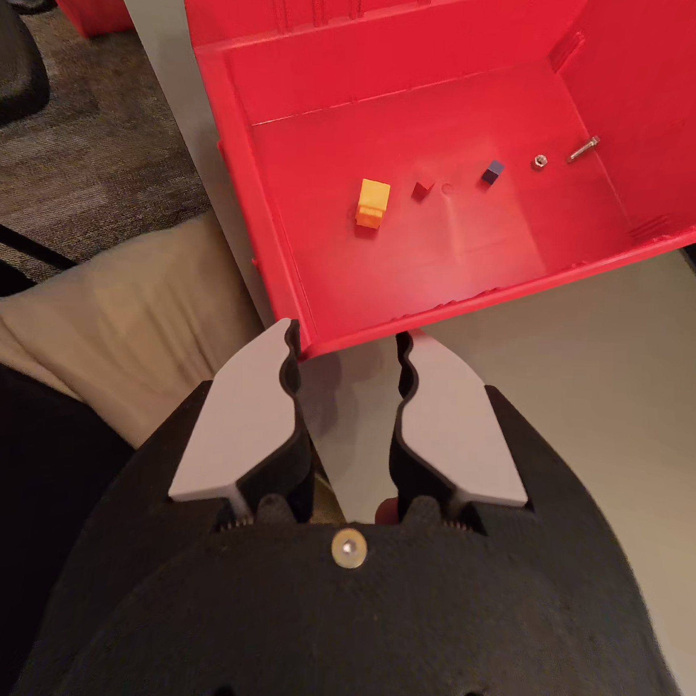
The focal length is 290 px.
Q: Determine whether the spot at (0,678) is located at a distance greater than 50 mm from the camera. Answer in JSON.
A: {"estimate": true}
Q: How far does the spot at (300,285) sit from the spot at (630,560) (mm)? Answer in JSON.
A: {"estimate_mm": 291}
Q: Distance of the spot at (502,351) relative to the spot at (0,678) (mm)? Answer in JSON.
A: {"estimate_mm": 290}
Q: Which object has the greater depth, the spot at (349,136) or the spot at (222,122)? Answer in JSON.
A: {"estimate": "spot at (349,136)"}
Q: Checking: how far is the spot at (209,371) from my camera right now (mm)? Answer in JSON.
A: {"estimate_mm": 214}
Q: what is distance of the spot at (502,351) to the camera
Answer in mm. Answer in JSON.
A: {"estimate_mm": 213}
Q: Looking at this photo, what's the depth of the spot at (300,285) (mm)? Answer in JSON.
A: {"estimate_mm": 197}
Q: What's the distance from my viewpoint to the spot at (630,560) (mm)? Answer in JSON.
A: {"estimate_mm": 198}
